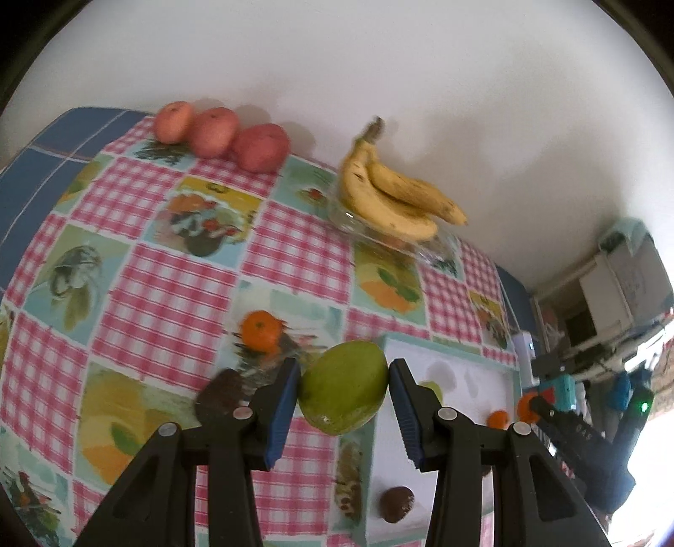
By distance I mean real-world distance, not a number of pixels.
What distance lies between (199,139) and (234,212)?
0.426 ft

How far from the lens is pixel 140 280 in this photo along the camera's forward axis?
0.640 feet

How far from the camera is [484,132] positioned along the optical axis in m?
0.316

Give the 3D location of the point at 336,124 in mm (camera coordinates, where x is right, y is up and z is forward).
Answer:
(-8, 272, 344)

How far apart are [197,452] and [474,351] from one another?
389 millimetres

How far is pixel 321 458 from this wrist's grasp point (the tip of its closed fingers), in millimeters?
140

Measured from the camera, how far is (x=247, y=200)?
29.4cm

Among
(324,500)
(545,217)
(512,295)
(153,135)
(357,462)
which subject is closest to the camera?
(324,500)

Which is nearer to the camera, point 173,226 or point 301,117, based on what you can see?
point 173,226

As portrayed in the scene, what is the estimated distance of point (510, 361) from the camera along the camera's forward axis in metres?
0.394

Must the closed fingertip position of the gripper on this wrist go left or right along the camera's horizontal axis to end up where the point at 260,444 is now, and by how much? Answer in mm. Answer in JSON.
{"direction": "left", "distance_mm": 25}

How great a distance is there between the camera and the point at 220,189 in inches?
11.06

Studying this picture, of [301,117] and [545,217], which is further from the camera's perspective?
[545,217]

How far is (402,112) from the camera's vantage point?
0.315 m

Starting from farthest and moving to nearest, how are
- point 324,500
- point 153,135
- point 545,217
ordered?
point 545,217
point 153,135
point 324,500

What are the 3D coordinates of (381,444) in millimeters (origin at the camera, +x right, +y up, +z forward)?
(42, -153, 234)

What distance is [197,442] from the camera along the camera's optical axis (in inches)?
2.53

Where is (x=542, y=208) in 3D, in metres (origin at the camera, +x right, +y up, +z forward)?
(0.433, 0.190, 0.410)

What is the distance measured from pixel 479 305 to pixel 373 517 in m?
0.392

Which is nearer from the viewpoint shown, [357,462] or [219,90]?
[357,462]

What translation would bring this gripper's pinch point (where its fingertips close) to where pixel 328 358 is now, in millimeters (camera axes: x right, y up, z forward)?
(-5, 7, -16)

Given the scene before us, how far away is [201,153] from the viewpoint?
279 mm

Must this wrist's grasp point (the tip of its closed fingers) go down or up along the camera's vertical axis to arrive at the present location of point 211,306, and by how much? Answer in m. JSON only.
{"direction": "up", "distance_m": 0.025}

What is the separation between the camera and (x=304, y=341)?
9.97 inches

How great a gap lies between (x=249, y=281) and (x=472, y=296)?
1.256 ft

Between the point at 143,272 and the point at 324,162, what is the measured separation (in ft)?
1.095

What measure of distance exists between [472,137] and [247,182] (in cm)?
36.1
